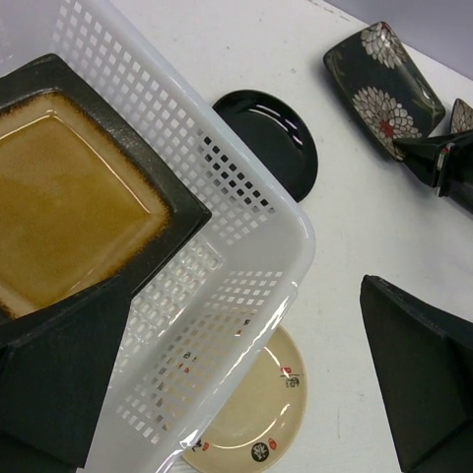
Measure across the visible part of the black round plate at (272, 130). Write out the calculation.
True size ≈ 13.9 cm
Opposite edges: (236, 90), (315, 178)
Size in the image = √((315 - 236)² + (178 - 90)²) = 118 px
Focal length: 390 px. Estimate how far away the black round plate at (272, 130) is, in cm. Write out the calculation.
Depth = focal length × true size / size in the image = 390 × 13.9 / 118 = 45.9 cm
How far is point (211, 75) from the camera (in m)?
0.456
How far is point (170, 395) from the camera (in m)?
0.280
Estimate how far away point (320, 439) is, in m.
0.406
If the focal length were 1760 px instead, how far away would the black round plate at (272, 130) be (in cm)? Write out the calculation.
Depth = focal length × true size / size in the image = 1760 × 13.9 / 118 = 207.3 cm
